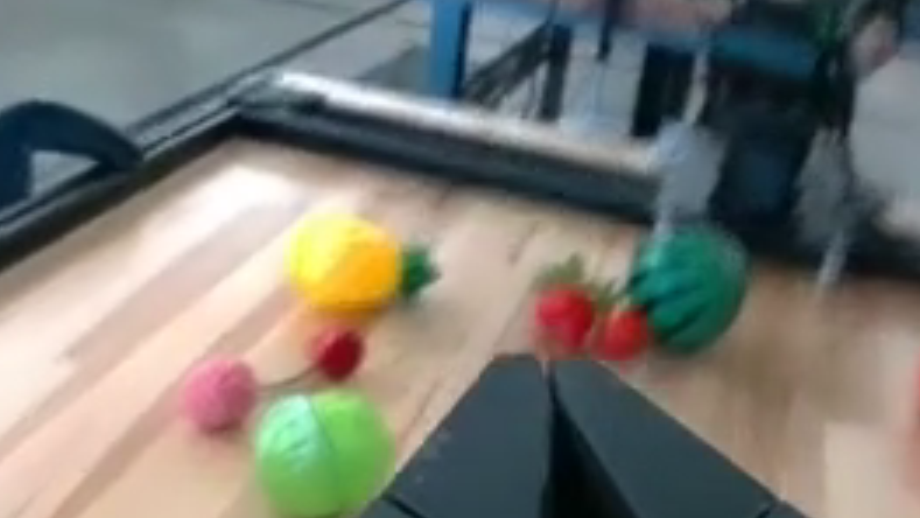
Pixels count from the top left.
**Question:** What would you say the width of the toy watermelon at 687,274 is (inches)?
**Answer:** The toy watermelon at 687,274 is approximately 2.3 in in width.

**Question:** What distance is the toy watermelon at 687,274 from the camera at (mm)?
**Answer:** The toy watermelon at 687,274 has a depth from the camera of 566 mm.

